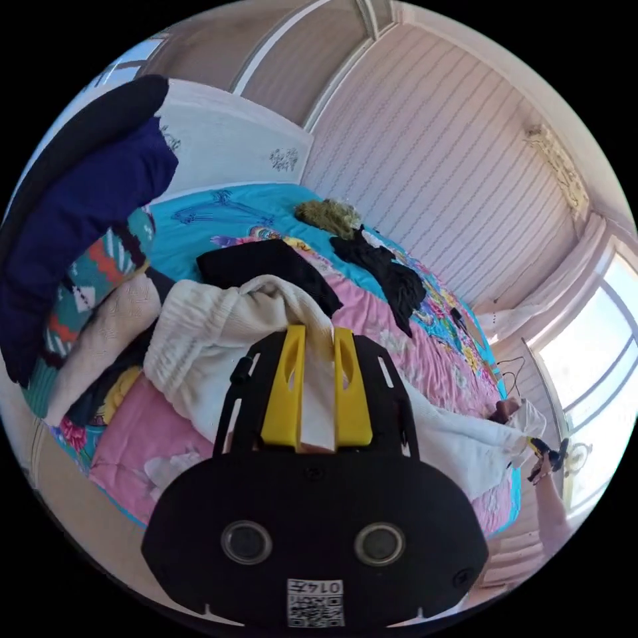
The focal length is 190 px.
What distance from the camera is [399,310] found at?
91.3 centimetres

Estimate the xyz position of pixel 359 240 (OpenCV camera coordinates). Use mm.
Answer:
(254, -590, 1199)

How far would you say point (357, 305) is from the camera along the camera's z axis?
0.76 m

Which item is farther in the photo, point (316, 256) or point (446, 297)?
point (446, 297)

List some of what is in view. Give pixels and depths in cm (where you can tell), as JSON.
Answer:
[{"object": "black garment", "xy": [266, 263], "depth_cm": 56.6}, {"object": "beige long pants", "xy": [219, 333]}, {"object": "pink bedspread", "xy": [425, 359], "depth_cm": 76.3}]

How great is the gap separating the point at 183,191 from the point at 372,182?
1784mm

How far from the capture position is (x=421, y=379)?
67.9 centimetres

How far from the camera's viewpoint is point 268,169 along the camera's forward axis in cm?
114.6

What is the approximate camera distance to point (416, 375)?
0.68m

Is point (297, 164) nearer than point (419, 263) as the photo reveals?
Yes

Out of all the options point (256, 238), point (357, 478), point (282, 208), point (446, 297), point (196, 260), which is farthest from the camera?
point (446, 297)

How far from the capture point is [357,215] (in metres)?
1.34

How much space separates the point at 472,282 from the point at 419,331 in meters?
1.91

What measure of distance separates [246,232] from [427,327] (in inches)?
42.80

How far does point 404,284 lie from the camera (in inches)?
43.80

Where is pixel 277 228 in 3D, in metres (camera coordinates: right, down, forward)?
(-0.236, -0.516, 0.898)

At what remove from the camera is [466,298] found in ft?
7.02

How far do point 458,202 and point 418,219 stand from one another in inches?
20.53
